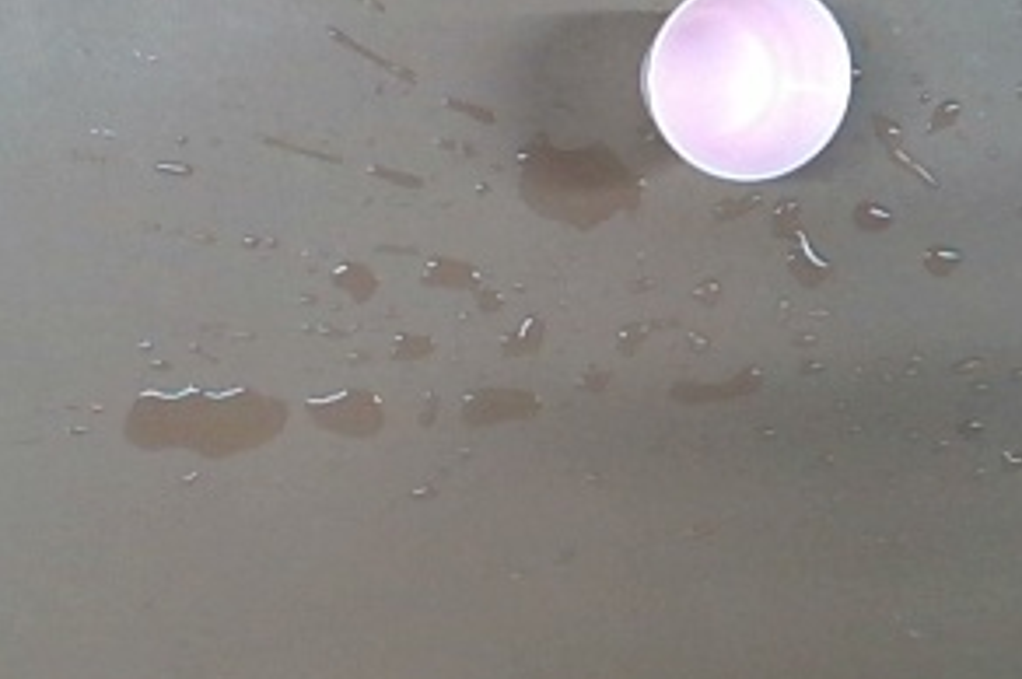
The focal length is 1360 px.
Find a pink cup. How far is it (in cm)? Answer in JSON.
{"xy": [747, 68], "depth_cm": 57.2}
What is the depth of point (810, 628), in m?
0.637
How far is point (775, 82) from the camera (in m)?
0.568
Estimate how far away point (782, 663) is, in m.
0.640
